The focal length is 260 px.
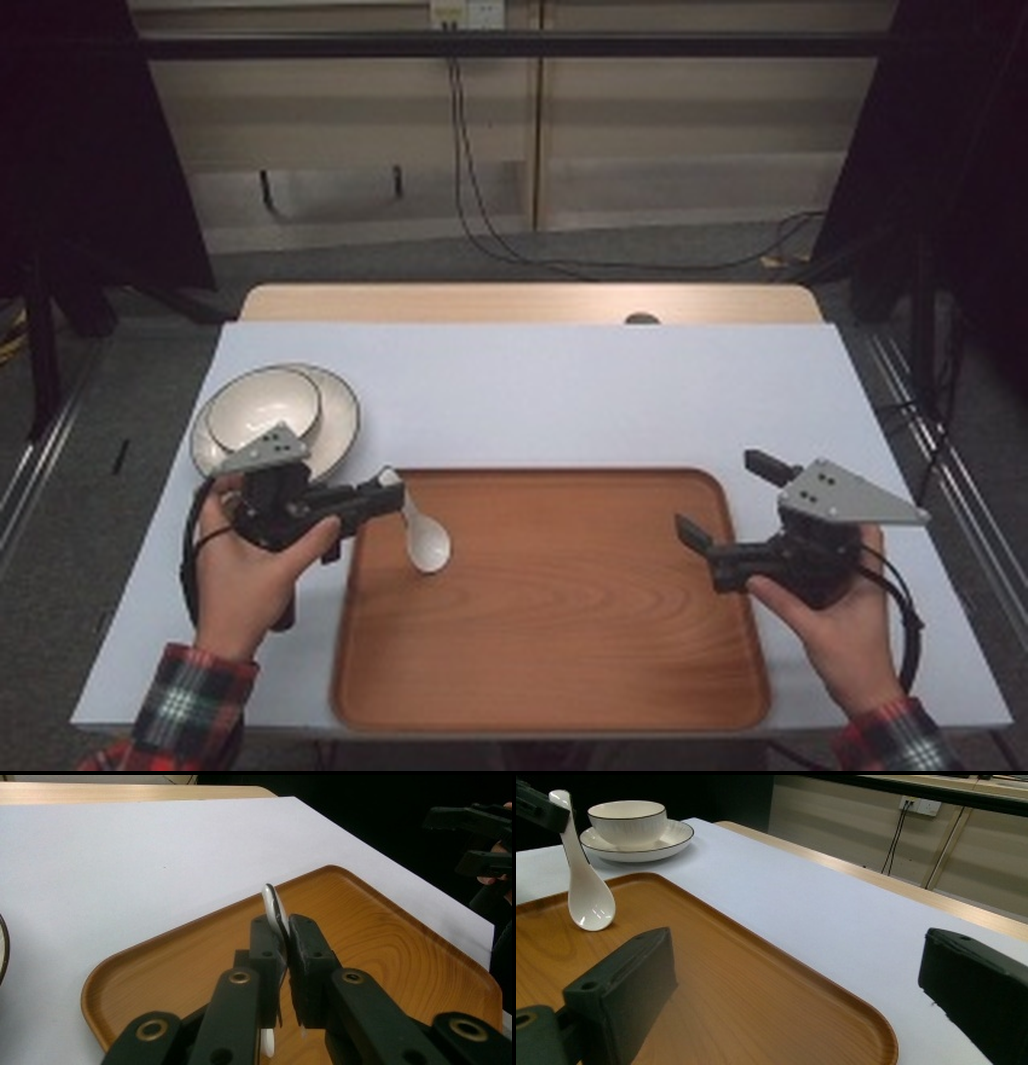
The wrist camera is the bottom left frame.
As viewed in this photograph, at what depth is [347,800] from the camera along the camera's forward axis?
1005 millimetres

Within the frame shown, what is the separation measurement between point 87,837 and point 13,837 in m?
0.06

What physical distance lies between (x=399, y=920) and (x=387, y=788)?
72.5cm

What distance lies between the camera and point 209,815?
413 mm

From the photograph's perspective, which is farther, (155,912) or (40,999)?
(155,912)

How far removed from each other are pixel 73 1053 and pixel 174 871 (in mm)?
192

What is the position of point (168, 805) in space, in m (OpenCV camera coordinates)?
(-0.132, -0.172, 0.391)

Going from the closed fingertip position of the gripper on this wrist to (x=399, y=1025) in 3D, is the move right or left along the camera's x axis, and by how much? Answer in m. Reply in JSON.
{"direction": "right", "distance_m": 0.020}

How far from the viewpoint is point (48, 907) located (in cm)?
20.5

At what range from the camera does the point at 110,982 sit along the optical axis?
177mm

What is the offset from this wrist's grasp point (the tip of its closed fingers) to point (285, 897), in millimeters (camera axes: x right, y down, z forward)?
(26, -35, 203)

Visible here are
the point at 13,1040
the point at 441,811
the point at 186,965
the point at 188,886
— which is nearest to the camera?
the point at 13,1040

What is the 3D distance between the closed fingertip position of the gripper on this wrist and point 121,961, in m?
0.13

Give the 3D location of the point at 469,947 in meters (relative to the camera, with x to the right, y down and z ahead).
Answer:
(0.318, 0.040, 0.388)

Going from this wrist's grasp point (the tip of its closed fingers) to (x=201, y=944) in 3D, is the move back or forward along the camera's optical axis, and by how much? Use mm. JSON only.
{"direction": "forward", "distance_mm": 112}

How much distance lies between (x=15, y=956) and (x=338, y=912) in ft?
1.02

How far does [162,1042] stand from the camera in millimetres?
53

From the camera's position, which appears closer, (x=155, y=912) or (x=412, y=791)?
(x=155, y=912)

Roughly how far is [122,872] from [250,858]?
0.539 feet

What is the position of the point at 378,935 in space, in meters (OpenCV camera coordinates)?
(0.152, 0.018, 0.324)

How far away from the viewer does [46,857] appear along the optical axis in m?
0.24

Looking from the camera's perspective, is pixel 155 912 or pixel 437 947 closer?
pixel 155 912

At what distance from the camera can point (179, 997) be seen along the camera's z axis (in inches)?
7.32

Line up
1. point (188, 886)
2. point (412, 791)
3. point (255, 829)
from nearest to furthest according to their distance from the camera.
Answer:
point (188, 886), point (255, 829), point (412, 791)

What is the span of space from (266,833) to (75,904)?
30.4 cm

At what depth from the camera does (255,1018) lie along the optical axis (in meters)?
0.06

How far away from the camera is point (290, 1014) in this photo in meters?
0.20
